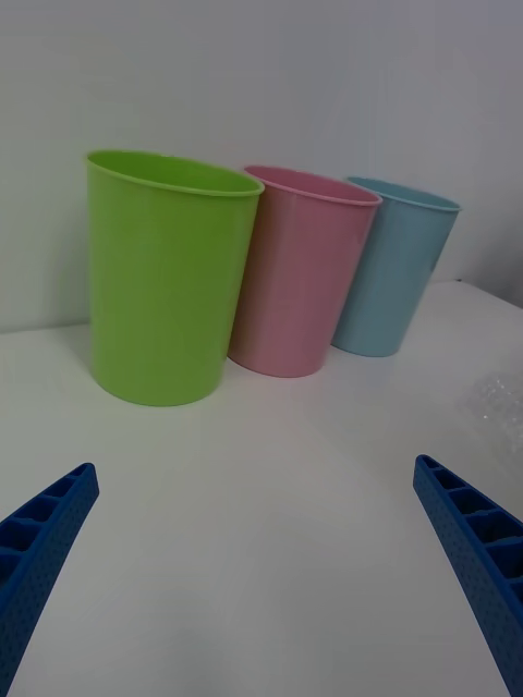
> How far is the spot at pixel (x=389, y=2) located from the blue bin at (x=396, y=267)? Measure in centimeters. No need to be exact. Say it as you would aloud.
Thirty-three centimetres.
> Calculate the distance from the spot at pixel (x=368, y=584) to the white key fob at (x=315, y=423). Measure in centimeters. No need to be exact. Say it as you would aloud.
Not visible.
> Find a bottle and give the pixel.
No bottle visible.
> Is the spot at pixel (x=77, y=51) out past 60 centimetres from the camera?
No.
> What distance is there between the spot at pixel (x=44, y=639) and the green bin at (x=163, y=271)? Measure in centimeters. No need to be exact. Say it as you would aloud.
Twenty-six centimetres.
